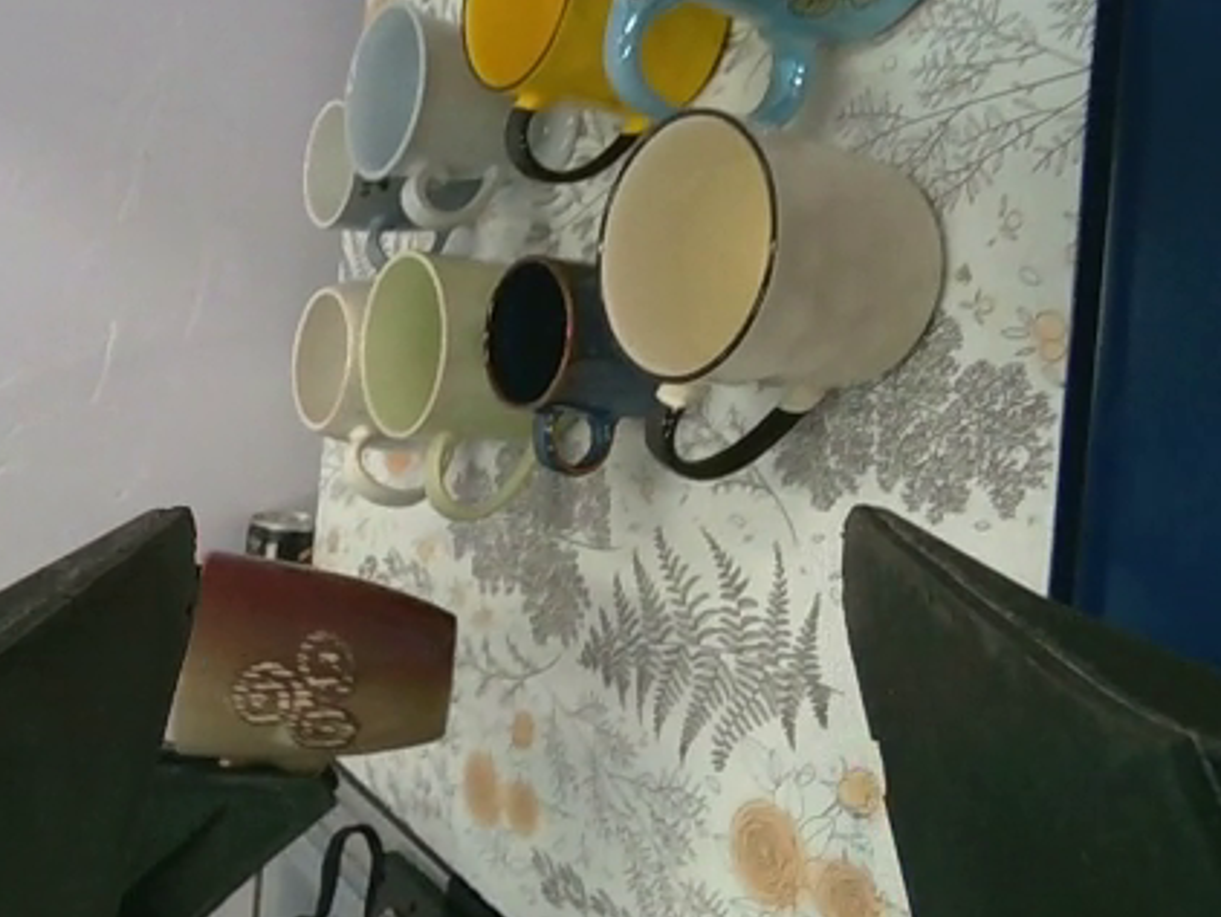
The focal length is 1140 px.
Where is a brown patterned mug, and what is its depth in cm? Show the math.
Location: (311, 669)
Edges: (298, 769), (336, 576)
Size in pixels = √((336 − 298)² + (769 − 576)²) = 197 px
True size ≈ 6.3 cm
Distance from the camera = focal length × true size ÷ size in pixels = 1140 × 6.3 ÷ 197 = 36.5 cm
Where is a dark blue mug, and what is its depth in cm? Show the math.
Location: (556, 357)
Edges: (513, 268), (610, 452)
Size in pixels = √((610 − 513)² + (452 − 268)²) = 208 px
True size ≈ 8.5 cm
Distance from the camera = focal length × true size ÷ size in pixels = 1140 × 8.5 ÷ 208 = 46.6 cm
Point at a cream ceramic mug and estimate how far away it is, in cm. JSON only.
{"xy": [420, 299], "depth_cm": 54.8}
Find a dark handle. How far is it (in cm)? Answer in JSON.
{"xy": [548, 175], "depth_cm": 48.1}
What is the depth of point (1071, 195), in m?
0.347
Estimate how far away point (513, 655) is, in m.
0.597
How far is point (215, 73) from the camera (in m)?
0.807
